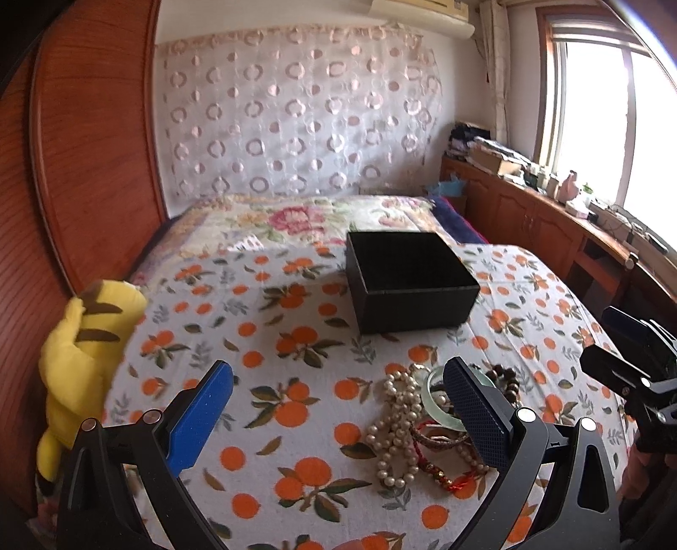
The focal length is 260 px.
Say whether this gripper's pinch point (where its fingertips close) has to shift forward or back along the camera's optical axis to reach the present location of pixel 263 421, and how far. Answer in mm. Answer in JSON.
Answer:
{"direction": "forward", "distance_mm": 56}

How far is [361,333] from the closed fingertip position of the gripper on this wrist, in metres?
0.14

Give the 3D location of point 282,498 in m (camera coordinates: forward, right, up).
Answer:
(0.137, -0.039, -0.149)

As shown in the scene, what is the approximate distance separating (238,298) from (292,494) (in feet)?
0.76

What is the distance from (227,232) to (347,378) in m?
0.99

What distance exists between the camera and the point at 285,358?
9.45 inches

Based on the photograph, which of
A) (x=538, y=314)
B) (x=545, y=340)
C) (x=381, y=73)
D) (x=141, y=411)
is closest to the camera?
(x=141, y=411)

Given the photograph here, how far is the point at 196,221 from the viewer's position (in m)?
1.05

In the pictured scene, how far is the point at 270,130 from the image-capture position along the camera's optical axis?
170.1cm

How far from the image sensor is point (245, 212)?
1.20 metres

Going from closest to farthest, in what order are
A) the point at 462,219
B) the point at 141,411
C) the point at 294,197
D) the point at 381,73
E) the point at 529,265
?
the point at 141,411, the point at 529,265, the point at 462,219, the point at 294,197, the point at 381,73

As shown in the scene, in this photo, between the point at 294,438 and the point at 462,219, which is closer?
the point at 294,438

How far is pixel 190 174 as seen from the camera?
176.2 cm

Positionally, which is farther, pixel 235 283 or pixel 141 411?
pixel 235 283

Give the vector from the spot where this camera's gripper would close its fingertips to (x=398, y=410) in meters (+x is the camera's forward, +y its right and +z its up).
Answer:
(0.060, 0.049, -0.064)

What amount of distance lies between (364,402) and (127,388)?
0.782 ft

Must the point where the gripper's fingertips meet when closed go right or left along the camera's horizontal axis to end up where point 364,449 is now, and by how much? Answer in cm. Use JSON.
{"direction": "right", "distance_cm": 2.0}

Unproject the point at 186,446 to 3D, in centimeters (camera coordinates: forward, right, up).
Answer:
(6.2, -4.9, -5.1)

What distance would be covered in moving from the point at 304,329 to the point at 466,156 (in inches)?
85.42

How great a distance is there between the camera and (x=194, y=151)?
1.66 meters

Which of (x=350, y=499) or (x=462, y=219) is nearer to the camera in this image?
(x=350, y=499)

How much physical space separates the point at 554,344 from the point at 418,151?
7.032ft

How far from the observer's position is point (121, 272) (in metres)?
0.73

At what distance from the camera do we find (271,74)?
55.82 inches

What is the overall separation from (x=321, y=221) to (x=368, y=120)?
1.25m

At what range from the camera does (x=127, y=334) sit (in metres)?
0.38

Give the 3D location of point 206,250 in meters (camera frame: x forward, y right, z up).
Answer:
(0.868, -0.486, 0.140)
